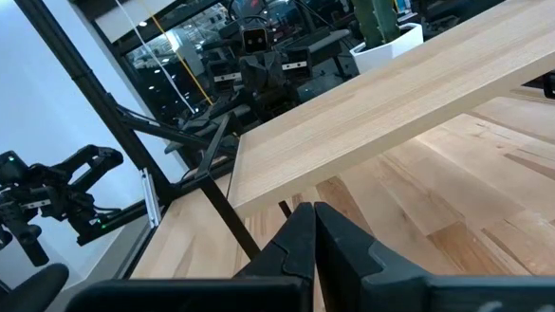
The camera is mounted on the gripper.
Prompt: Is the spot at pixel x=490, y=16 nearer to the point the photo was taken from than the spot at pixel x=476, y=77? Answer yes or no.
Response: No.

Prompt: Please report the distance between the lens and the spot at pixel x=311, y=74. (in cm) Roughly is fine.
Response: About 61 centimetres.

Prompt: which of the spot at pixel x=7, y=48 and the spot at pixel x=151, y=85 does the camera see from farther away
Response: The spot at pixel x=151, y=85.

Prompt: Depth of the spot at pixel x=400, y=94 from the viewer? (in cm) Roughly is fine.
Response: About 26 centimetres.

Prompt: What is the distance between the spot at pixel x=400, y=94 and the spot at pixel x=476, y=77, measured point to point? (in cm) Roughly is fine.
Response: About 6 centimetres.

